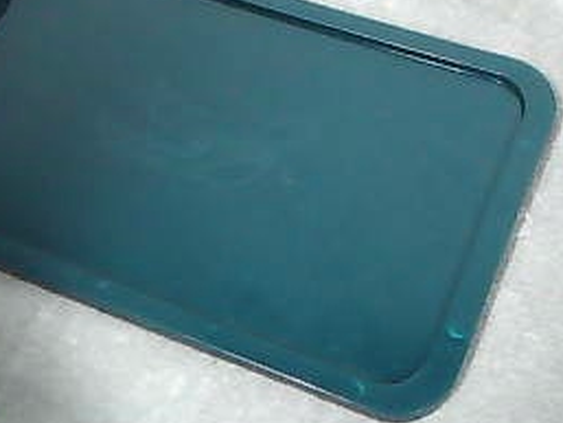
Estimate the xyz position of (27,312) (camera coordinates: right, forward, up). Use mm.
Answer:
(-101, 393, -40)

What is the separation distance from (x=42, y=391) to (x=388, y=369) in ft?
0.434

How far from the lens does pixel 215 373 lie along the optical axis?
1.227 ft

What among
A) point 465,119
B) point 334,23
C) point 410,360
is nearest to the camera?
point 410,360

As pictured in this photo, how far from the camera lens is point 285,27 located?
44.3 cm

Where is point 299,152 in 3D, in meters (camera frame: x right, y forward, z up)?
(0.007, 0.412, 0.025)

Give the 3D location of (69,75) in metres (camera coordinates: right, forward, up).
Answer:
(-0.095, 0.442, 0.061)

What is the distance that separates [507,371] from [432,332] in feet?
0.100

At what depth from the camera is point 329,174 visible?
40.6 cm

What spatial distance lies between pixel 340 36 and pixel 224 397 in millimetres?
169

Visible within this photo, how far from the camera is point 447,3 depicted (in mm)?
445

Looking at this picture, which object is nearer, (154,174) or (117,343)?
(117,343)

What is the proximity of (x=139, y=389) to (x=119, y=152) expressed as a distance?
10.5 cm

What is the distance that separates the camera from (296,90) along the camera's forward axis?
427 millimetres

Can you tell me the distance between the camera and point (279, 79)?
0.430 m

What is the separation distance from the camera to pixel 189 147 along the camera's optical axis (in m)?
0.419

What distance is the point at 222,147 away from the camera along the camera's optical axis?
0.417 m

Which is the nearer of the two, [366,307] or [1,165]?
[366,307]

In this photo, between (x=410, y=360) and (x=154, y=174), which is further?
(x=154, y=174)

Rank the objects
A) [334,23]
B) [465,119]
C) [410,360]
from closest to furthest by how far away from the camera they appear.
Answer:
[410,360] < [465,119] < [334,23]

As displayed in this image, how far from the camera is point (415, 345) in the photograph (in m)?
0.369

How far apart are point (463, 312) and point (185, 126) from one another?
5.63 inches

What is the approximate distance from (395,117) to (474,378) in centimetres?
11.6
